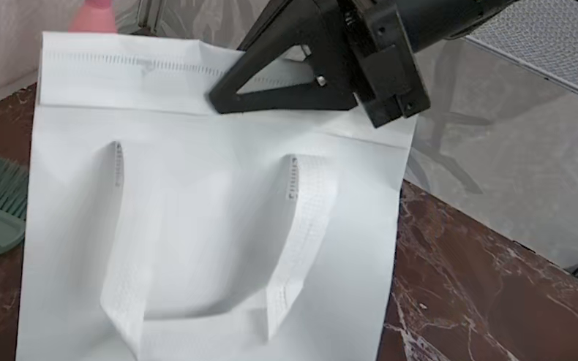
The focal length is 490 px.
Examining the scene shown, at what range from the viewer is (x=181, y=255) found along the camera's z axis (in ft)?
0.961

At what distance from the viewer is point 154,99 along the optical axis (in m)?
0.273

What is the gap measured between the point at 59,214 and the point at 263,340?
146 millimetres

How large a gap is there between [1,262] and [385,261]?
1.059 ft

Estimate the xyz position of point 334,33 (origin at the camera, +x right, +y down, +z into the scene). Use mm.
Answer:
(21, -71, 266)

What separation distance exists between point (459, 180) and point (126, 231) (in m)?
0.650

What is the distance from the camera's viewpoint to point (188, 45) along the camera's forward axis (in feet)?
0.911

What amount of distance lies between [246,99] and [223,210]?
0.211ft

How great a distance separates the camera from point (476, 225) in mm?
758

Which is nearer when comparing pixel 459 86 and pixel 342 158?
pixel 342 158

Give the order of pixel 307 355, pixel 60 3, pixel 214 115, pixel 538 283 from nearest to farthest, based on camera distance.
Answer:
pixel 214 115, pixel 307 355, pixel 60 3, pixel 538 283

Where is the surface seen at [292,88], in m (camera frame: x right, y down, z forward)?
(-0.001, -0.050, 0.295)

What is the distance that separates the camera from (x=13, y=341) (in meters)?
0.369

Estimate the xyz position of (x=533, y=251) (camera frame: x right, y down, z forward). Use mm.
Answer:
(321, 88, 841)

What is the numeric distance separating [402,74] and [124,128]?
0.476ft

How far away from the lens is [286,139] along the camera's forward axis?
308 mm

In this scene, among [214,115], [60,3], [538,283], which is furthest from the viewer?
[538,283]

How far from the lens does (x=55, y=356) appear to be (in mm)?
275

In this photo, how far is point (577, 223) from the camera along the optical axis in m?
0.806

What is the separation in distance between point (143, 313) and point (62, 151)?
0.097m

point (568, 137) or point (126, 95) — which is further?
point (568, 137)

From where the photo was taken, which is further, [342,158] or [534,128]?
[534,128]

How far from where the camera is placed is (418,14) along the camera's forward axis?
269 millimetres
